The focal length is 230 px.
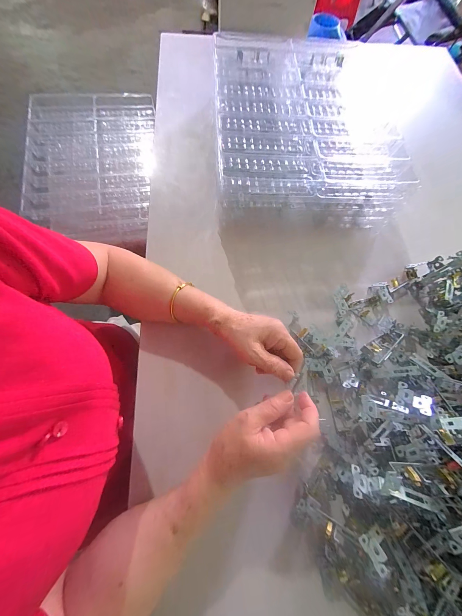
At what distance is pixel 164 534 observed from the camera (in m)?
0.25

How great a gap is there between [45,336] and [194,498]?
226mm

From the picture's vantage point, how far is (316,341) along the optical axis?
0.37 meters

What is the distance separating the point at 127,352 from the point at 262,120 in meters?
0.52

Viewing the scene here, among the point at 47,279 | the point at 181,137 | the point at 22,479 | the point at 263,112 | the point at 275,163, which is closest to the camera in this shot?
the point at 22,479

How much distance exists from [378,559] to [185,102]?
3.019 feet

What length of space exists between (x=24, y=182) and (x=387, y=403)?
2.973 feet

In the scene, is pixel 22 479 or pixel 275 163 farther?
pixel 275 163

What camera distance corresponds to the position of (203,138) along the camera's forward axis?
0.57m

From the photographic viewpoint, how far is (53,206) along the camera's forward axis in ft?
1.85

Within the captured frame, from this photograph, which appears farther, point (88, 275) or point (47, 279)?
point (88, 275)

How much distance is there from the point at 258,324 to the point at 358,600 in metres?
0.36

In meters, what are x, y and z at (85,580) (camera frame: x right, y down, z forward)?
(-0.151, 0.282, 0.236)

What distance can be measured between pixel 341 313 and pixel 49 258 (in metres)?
0.42

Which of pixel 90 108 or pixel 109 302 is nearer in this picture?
pixel 109 302

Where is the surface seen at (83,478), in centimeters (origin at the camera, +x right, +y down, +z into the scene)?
(-12.7, 14.8, 19.8)

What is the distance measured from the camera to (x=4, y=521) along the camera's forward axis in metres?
0.15

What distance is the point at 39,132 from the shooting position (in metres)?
0.63

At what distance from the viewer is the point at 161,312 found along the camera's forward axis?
13.97 inches

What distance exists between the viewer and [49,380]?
0.19 m

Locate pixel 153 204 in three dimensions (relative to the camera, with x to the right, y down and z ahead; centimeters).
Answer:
(-15.9, -21.3, 47.3)

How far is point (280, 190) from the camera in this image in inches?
16.25

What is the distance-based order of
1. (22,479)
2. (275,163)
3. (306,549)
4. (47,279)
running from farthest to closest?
(275,163)
(306,549)
(47,279)
(22,479)
